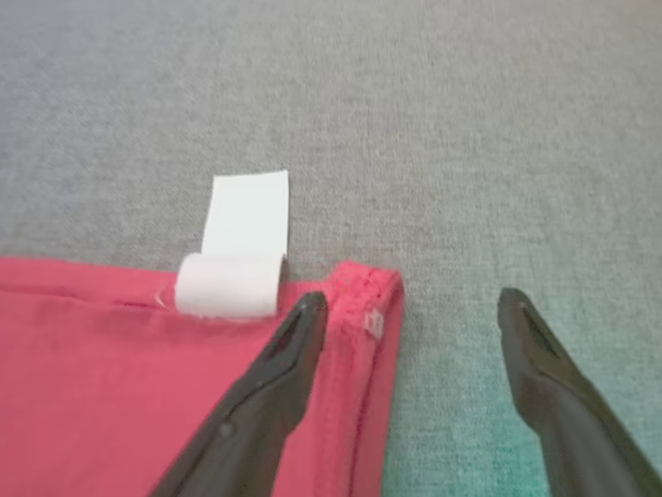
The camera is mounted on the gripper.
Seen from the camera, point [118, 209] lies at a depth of 0.151 m.
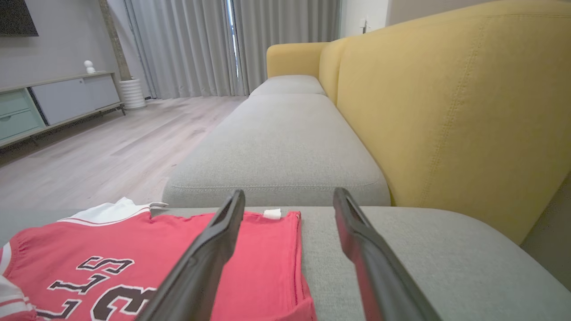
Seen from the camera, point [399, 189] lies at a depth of 0.510 m.
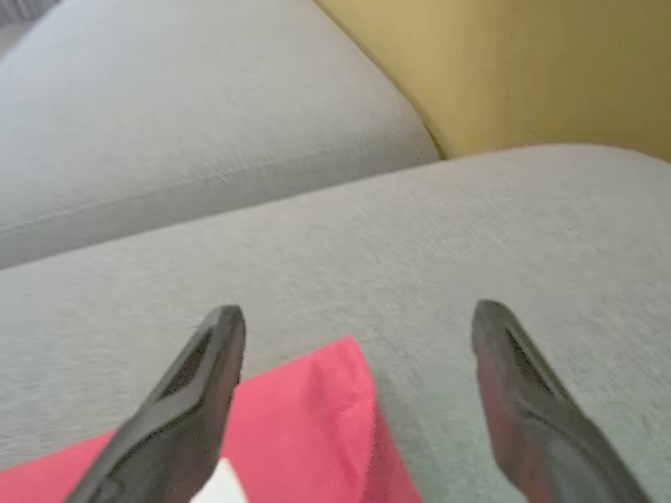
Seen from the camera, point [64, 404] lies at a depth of 0.229 m.
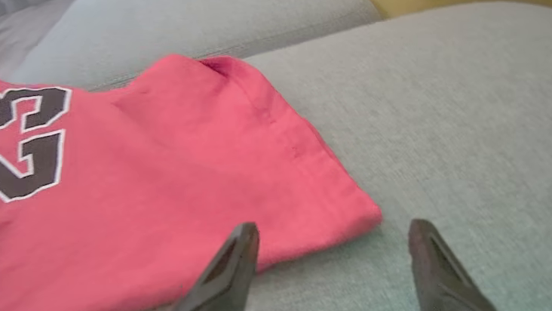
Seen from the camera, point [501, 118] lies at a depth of 0.186 m.
